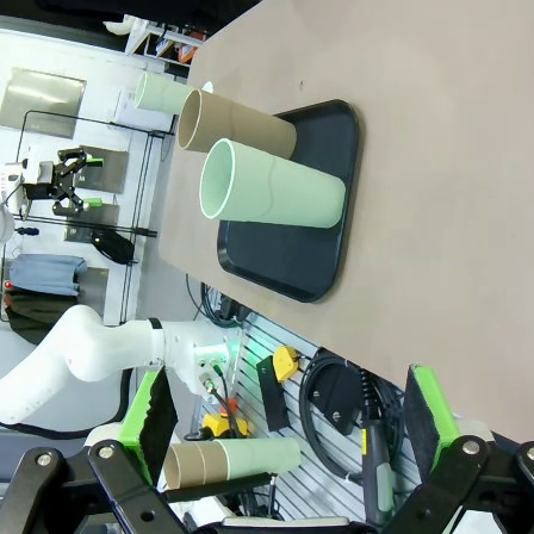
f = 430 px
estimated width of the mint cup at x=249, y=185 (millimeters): 71
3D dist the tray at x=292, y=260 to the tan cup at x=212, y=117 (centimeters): 22.2
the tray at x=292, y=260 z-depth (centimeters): 60.0
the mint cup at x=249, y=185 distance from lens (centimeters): 42.9
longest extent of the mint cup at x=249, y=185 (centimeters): 17.1
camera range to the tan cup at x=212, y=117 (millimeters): 532
